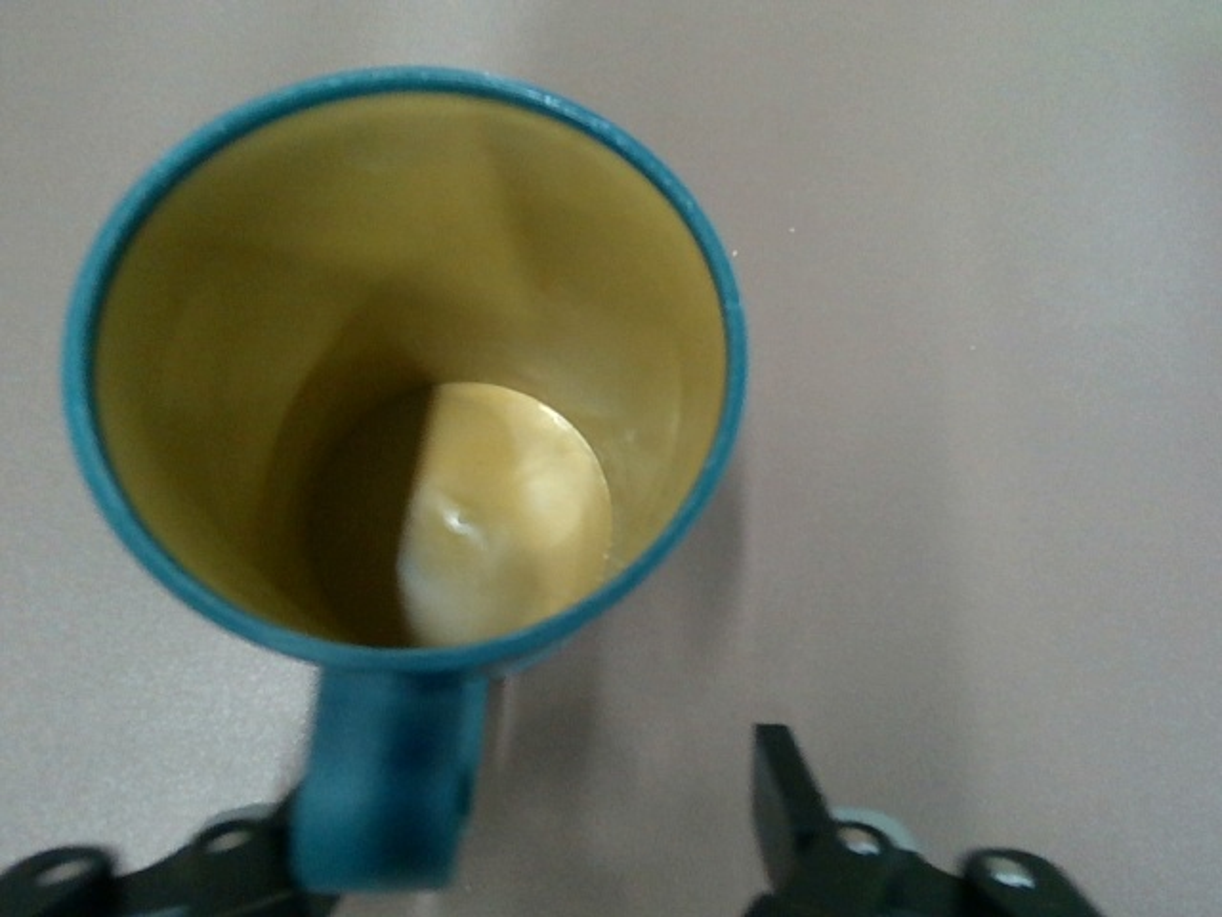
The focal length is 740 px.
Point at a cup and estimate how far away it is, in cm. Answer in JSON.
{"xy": [405, 348], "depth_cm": 16.1}
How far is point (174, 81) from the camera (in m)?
0.206
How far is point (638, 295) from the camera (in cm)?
12.5
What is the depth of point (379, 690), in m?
0.091
